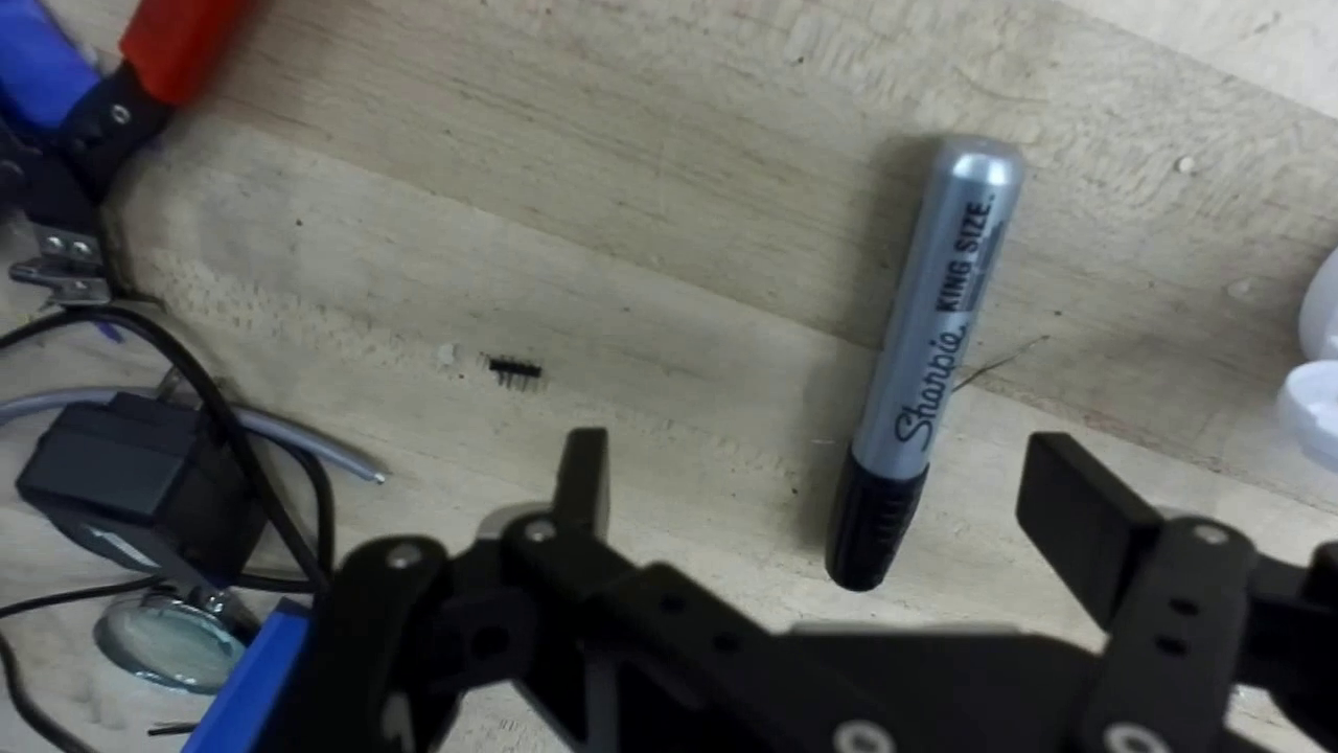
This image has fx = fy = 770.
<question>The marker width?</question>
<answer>roughly 1.8 cm</answer>
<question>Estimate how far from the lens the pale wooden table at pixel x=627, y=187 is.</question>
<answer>roughly 19.4 cm</answer>
